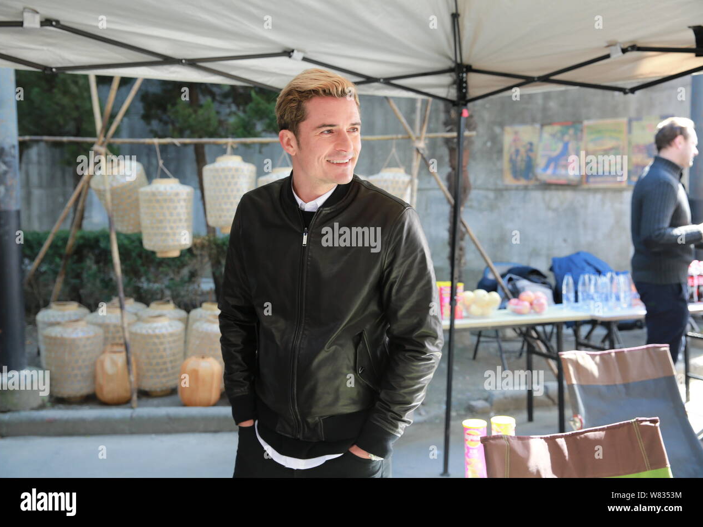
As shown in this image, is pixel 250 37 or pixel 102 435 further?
pixel 102 435

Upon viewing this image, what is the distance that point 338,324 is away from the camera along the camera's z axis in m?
1.75

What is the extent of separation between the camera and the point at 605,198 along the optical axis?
9.70 metres

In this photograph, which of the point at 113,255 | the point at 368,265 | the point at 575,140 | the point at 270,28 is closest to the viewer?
the point at 368,265

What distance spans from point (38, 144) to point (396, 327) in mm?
10380

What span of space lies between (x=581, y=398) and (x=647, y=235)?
1.66 m

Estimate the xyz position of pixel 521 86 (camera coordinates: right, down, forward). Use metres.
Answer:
(0.95, -0.99, 3.56)

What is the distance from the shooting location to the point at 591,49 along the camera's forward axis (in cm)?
307

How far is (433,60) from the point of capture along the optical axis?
335 centimetres

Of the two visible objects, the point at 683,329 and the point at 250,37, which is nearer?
the point at 250,37

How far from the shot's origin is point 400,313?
1.77 metres

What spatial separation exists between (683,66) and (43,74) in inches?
269

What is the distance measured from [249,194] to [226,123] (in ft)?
20.5

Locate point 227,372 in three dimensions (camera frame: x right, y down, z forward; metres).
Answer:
(-0.39, 0.34, 2.00)

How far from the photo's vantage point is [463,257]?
24.3 ft

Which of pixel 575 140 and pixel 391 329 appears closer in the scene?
pixel 391 329

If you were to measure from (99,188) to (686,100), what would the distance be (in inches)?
319

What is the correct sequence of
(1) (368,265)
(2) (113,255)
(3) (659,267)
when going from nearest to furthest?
(1) (368,265) < (3) (659,267) < (2) (113,255)

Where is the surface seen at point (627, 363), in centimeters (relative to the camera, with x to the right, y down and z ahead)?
(123, 45, 286)

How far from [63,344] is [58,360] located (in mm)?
154

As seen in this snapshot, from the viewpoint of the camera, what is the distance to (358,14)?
2.73 m

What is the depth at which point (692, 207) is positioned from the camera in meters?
6.40

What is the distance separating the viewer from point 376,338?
1840mm
